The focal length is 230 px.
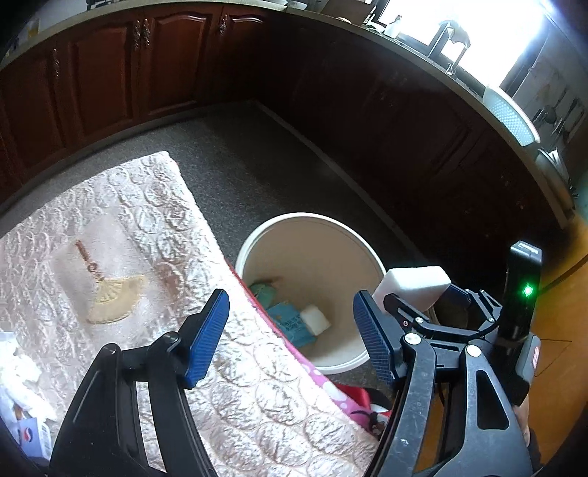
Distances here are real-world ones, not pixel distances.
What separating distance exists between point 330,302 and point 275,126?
123.9 cm

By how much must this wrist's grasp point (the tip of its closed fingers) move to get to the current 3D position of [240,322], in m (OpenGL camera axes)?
(-0.042, -0.034, -0.047)

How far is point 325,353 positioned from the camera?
42.5 centimetres

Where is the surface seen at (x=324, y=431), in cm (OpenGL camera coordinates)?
(2.5, -14.5, -12.4)

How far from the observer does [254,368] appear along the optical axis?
0.526 ft

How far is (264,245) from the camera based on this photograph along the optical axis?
38.5cm

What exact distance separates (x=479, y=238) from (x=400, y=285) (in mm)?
960

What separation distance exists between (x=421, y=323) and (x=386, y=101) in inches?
39.93

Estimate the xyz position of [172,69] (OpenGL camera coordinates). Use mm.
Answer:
(-605, 880, -794)

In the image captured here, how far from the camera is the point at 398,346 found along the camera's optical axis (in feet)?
0.23

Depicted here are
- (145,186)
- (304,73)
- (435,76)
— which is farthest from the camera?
(304,73)

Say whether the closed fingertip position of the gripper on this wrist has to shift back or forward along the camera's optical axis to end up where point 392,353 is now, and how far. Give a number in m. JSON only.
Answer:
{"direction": "back", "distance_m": 0.061}

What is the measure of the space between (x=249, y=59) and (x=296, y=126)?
54.7cm

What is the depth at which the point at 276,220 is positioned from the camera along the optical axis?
362 mm

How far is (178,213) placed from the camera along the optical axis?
0.22 metres

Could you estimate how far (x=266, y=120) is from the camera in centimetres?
136.9

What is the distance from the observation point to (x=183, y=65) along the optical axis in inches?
32.23

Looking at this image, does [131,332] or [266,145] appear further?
[266,145]

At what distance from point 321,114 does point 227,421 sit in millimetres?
1310

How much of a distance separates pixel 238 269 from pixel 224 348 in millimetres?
145

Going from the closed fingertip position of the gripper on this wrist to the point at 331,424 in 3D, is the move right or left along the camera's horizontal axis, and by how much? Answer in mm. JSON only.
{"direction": "right", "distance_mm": 31}

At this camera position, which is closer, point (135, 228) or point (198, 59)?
point (135, 228)

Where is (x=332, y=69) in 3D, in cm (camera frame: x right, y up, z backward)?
(21.4, 86.9, -89.8)

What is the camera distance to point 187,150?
1.03 meters

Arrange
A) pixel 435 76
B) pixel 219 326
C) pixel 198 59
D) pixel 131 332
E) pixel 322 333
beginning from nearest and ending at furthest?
pixel 219 326, pixel 131 332, pixel 322 333, pixel 435 76, pixel 198 59

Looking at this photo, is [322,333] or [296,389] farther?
[322,333]

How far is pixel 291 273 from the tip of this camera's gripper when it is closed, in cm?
40.3
